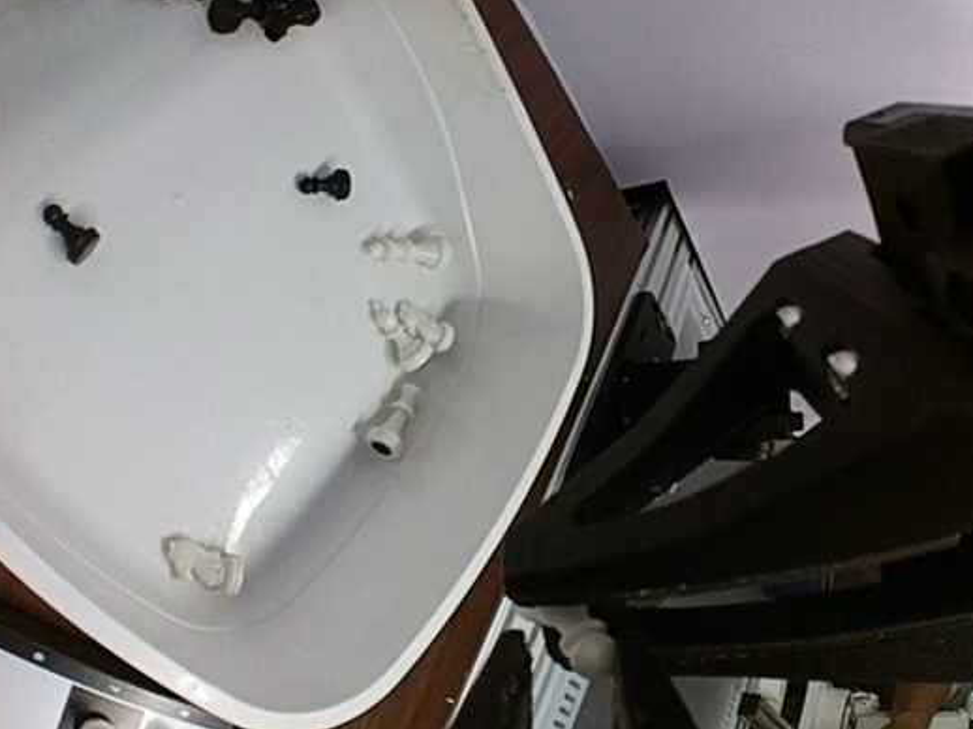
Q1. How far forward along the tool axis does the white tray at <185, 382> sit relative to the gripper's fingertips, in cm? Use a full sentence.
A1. The axial distance from the jaws to the white tray at <185, 382> is 13.0 centimeters.

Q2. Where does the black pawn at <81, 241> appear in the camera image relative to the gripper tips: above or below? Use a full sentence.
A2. In the camera image, the black pawn at <81, 241> is above the gripper tips.

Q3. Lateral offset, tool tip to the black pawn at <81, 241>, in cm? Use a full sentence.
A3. I need to move sideways to line up with the black pawn at <81, 241>, and the move is 17.8 centimeters to the left.

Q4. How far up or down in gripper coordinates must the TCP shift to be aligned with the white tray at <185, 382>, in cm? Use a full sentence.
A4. For the arm to point straight at the white tray at <185, 382>, its up/down shift in the gripper frame is 2.4 centimeters down.

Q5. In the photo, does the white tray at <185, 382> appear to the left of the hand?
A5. yes

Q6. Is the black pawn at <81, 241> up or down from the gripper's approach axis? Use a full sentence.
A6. To aim directly at the black pawn at <81, 241>, the end effector must shift, in its own frame, up.

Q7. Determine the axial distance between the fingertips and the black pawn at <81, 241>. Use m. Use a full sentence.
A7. Depth-wise, along the approach, the black pawn at <81, 241> lies in front of the fingers by 0.114 meters.

